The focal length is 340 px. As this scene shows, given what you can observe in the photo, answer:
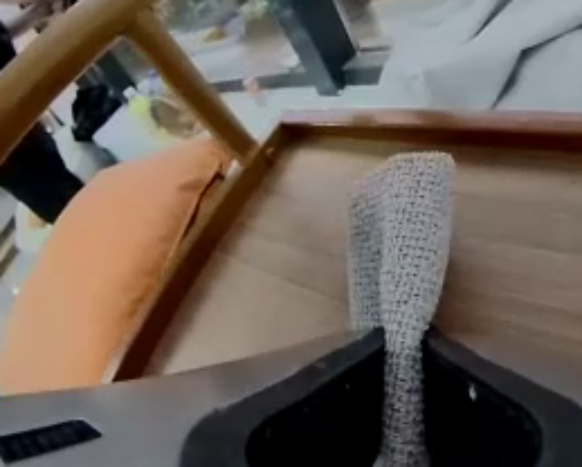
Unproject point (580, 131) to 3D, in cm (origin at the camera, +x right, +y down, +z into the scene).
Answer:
(10.9, -3.6, 9.3)

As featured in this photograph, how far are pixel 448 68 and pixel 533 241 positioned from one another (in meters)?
0.354

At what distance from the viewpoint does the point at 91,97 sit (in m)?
2.093

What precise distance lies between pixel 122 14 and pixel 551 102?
37.7cm

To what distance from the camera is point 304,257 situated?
6.49 inches

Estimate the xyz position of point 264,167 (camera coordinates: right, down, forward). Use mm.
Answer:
(-18, -40, 213)

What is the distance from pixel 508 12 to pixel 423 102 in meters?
0.184

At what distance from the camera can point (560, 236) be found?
0.095 m

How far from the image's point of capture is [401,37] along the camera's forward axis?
27.04 inches

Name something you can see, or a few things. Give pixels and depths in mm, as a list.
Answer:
- cloth (405, 266): 101 mm

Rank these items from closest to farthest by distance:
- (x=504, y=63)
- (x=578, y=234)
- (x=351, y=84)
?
1. (x=578, y=234)
2. (x=504, y=63)
3. (x=351, y=84)

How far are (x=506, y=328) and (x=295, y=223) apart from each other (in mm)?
113

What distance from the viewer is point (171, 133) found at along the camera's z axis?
1.118 m

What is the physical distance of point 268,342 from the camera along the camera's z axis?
0.504 feet

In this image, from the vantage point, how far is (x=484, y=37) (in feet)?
1.143

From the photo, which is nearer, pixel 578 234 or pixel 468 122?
pixel 578 234

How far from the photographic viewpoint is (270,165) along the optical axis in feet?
0.706

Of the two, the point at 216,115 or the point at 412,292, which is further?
the point at 216,115
